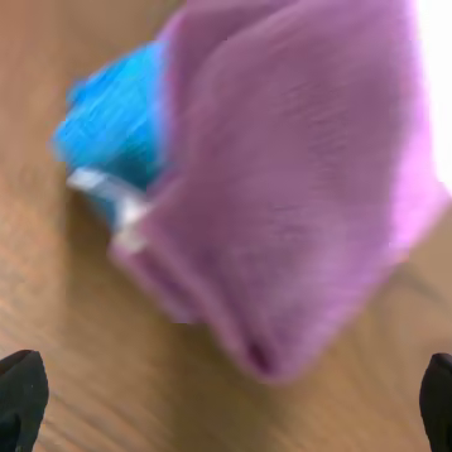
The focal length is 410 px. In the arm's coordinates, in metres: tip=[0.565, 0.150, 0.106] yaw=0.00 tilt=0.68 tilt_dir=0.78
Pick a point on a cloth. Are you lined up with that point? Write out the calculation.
Cloth: pixel (303, 190)
Spot straight below the gripper: (107, 297)
Error right in the picture ≈ 0.058 m
Error up in the picture ≈ 0.049 m
Picture right, in the arm's axes = (cos(yaw), sin(yaw)) = (cos(0.00), sin(0.00)) = (1.000, 0.000)
Picture up, in the arm's axes = (-sin(yaw), cos(yaw)) = (0.000, 1.000)
Move = error right · picture right + error up · picture up = 0.058 · (1.000, 0.000) + 0.049 · (0.000, 1.000) = (0.058, 0.049) m
Goal = tip + move = (0.565, 0.150) + (0.058, 0.049) = (0.623, 0.199) m
Distance to move = √(0.058² + 0.049²) = 0.076 m
Lined up (within 0.02 m)? 0.076 ≥ 0.02, so no
